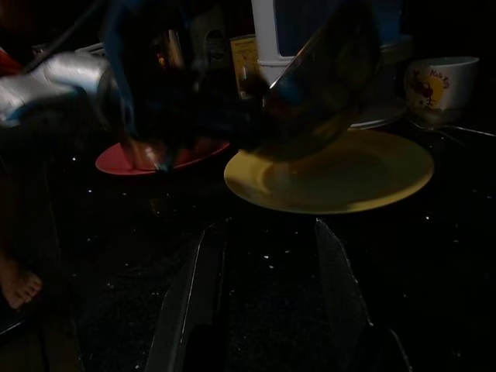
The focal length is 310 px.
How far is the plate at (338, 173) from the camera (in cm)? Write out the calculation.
Physical size ≈ 18.9 cm
Edge pixels: (236, 194), (429, 155)
Apparent size = √((429 - 236)² + (194 - 155)²) = 197 px
Distance from the camera = focal length · physical size / apparent size = 310 · 18.9 / 197 = 29.7 cm
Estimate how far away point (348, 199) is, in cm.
27.0
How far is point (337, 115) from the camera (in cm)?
23.8
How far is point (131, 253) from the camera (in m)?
0.268
